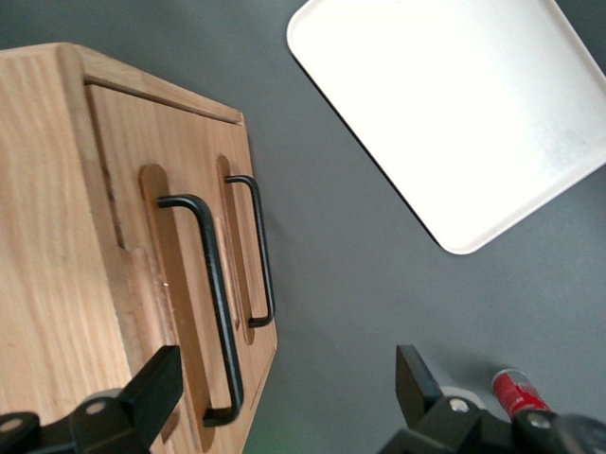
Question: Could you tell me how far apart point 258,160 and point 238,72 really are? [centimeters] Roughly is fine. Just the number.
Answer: 12

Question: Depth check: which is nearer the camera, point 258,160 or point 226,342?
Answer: point 226,342

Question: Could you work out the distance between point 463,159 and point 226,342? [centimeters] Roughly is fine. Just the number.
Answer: 38

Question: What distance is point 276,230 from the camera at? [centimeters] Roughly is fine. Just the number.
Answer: 52

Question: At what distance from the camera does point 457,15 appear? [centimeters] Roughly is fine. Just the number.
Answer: 44

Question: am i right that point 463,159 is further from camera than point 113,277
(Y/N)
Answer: Y

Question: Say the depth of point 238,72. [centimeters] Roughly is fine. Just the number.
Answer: 48

